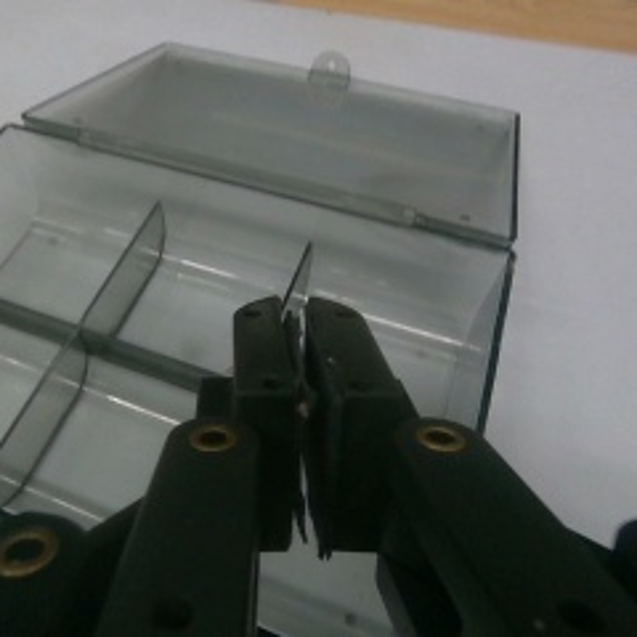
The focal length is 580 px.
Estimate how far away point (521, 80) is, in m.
0.287
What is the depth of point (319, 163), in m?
0.258
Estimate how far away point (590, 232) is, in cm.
23.2
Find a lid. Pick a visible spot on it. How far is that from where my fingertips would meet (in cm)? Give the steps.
Where the fingertips would meet: at (280, 351), depth ≈ 11.2 cm
Lid: at (378, 152), depth ≈ 26.0 cm
Forward = object depth - fingertip depth = 26.0 - 11.2 = 14.8 cm
Right of the fingertips ≈ 5.6 cm
Down from the fingertips ≈ -8.1 cm
Straight-line distance = √(forward² + right² + down²) = √(14.8² + 5.6² + (-8.1)²) = 17.8 cm
